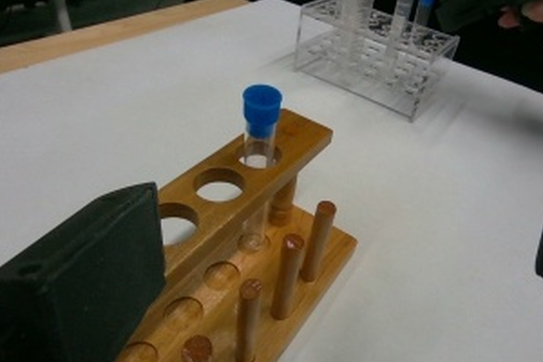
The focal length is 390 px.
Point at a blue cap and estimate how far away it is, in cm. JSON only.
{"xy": [261, 95], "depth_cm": 16.8}
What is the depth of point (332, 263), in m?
0.24
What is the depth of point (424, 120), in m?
0.42
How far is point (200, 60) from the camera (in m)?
0.45
